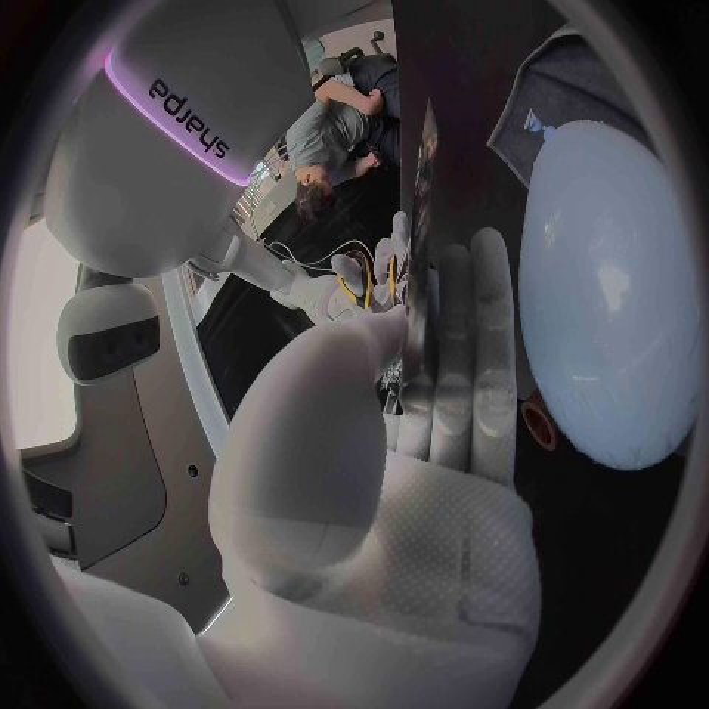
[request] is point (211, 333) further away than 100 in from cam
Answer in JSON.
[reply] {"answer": false}
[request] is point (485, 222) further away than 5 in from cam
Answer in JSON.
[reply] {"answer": true}
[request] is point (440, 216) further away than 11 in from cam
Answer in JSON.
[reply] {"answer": true}
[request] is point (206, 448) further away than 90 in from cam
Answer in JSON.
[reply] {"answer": false}
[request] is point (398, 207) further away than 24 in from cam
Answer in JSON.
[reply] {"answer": true}
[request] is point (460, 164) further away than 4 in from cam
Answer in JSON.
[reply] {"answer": true}
